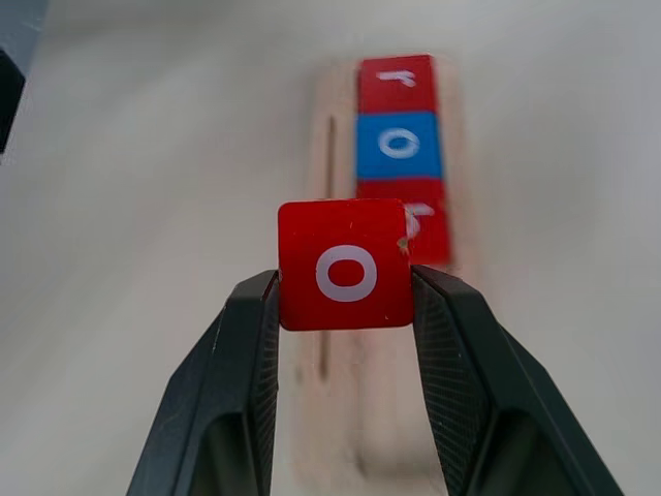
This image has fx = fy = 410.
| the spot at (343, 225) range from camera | 9.9 cm. |
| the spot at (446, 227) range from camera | 14.1 cm. |
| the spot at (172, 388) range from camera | 6.4 cm. |
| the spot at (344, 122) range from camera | 18.3 cm. |
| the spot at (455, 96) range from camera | 18.2 cm. |
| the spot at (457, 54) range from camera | 19.1 cm. |
